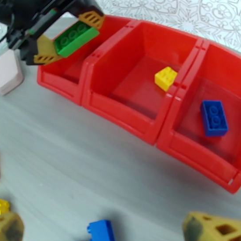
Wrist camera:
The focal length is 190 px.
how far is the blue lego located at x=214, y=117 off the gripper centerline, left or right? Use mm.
147 right

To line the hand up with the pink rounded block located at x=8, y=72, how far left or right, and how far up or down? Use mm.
229 left, then 47 up

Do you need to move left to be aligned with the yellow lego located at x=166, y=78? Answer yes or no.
no

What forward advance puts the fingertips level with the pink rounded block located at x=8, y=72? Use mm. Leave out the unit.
335

